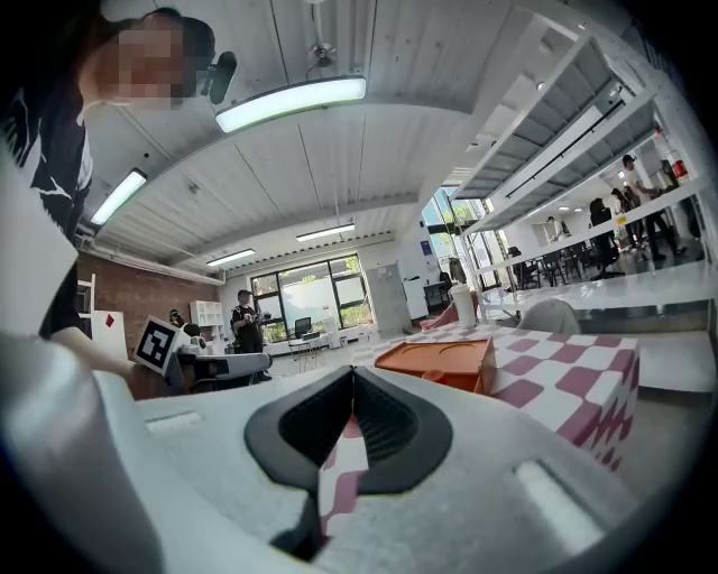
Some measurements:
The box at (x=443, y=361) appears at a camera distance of 0.30 metres.
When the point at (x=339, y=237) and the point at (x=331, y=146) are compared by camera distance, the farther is the point at (x=339, y=237).
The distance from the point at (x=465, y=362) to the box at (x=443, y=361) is 0.04 metres.
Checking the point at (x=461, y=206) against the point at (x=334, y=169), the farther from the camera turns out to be the point at (x=461, y=206).
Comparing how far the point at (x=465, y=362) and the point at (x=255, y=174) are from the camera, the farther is the point at (x=255, y=174).
